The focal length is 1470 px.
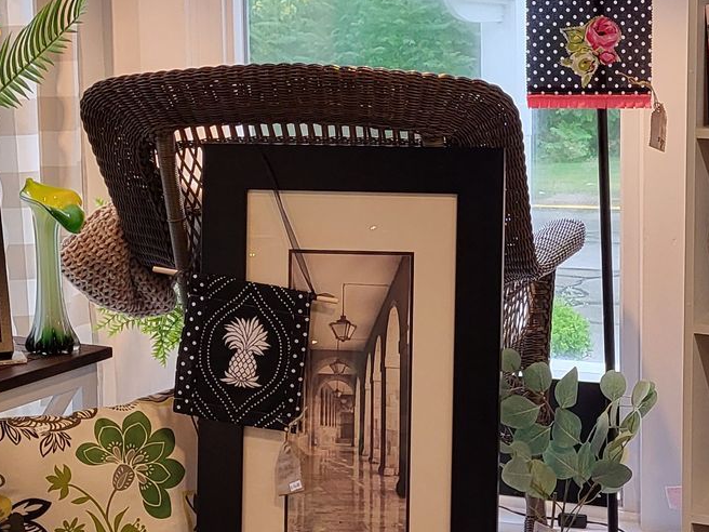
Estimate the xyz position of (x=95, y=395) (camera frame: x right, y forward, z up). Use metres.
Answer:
(-0.44, 2.61, -0.22)

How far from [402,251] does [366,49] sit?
110 cm

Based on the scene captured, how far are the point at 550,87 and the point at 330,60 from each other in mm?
901

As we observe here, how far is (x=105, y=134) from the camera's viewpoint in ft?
7.33

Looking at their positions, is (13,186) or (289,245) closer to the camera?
(289,245)

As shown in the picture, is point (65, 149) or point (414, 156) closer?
point (414, 156)

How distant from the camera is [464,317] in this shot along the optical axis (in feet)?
6.65

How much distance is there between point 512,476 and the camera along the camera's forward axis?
2.09 metres

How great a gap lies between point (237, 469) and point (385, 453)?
0.21 metres

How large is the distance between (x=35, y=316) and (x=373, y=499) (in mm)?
803

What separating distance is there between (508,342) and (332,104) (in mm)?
573

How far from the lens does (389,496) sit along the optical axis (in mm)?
2053

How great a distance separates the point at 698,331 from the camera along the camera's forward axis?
2100 mm

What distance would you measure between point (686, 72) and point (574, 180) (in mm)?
663

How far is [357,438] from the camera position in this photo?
2065 mm

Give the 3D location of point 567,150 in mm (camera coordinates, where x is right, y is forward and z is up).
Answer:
(420, 2870, 227)

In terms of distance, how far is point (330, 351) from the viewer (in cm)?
207

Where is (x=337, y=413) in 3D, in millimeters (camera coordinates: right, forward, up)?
(-21, 2068, -204)

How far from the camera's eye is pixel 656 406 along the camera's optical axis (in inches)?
109

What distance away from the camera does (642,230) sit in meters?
2.73

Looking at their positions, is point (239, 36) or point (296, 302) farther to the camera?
point (239, 36)
